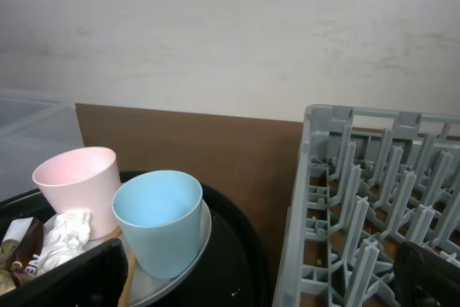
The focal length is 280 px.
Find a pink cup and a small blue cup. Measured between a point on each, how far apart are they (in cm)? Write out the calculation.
Pink cup: at (74, 194), depth ≈ 26.4 cm
Small blue cup: at (158, 200), depth ≈ 27.8 cm
Offset across the image ≈ 7.7 cm
Depth offset = 27.8 - 26.4 = 1.4 cm
Total distance = √(offset across the image² + depth offset²) = √(7.7² + 1.4²) = 7.8 cm
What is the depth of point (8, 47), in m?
0.67
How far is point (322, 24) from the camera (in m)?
0.52
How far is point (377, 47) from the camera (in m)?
0.53
